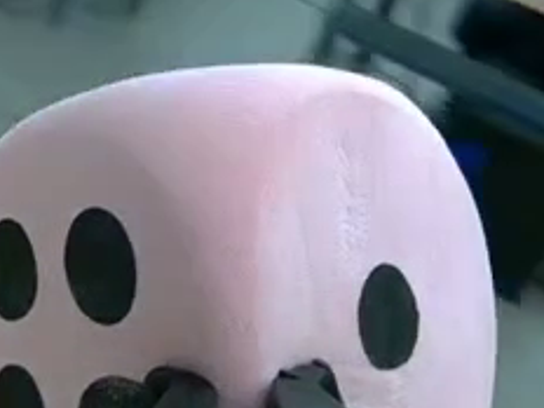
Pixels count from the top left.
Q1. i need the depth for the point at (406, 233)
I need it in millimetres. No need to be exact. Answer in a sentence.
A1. As far as I can tell, the point at (406, 233) is 133mm from the camera.

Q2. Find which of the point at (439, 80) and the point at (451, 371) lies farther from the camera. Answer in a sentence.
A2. Looking at the point at (439, 80) and the point at (451, 371), the one further back is the point at (439, 80).

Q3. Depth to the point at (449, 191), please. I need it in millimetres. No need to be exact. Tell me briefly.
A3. The depth at the point at (449, 191) is 145mm.

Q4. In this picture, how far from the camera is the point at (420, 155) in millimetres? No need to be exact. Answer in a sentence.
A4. The range from the camera to the point at (420, 155) is 140mm.

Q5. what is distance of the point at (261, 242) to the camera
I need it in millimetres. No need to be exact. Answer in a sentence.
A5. The range from the camera to the point at (261, 242) is 104mm.

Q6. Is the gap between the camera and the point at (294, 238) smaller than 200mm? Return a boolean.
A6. True

